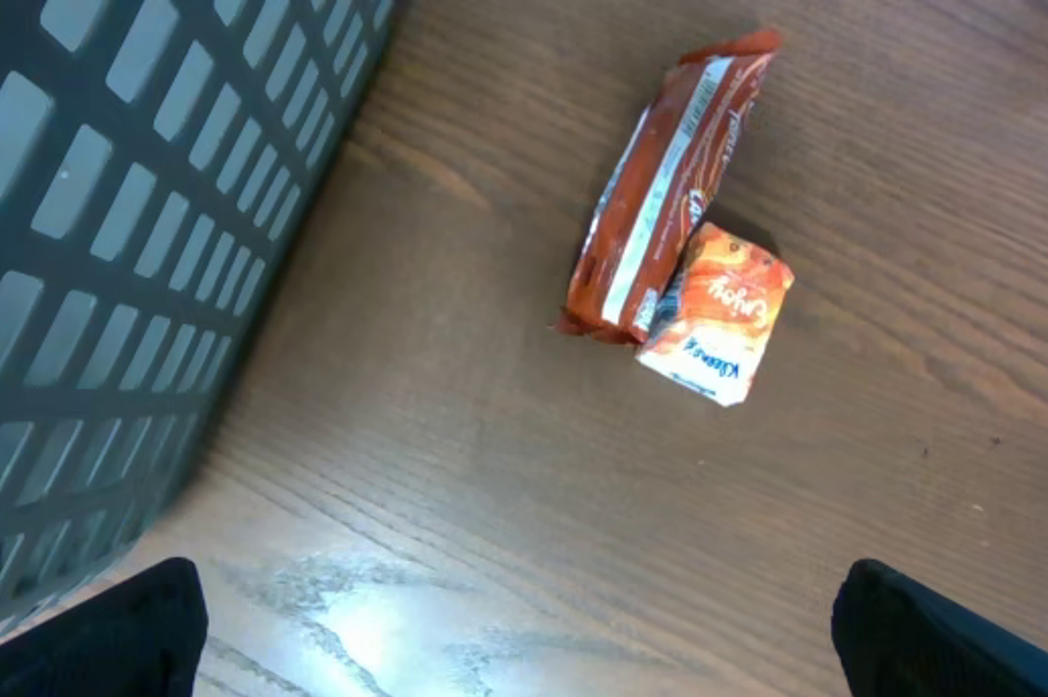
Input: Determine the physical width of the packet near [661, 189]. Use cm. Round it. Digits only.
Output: 5
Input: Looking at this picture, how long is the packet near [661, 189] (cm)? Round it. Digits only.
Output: 16
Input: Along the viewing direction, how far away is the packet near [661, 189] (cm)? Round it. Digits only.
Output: 31
